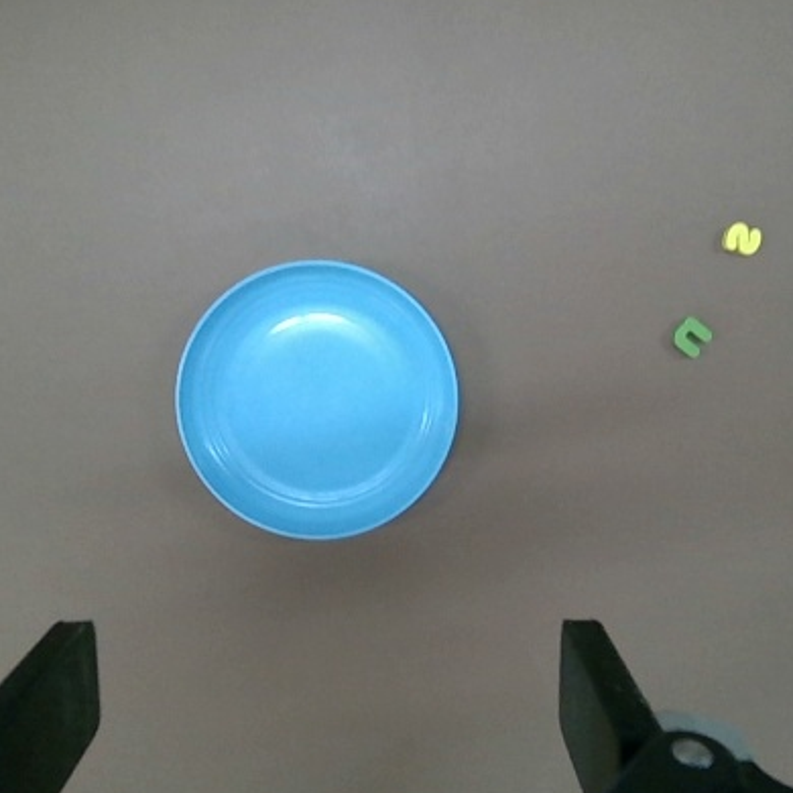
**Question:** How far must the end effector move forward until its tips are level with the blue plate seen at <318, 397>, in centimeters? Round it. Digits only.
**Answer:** 41

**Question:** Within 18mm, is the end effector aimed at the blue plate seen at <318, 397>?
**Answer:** No.

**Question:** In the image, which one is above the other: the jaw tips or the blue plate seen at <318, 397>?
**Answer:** The blue plate seen at <318, 397>.

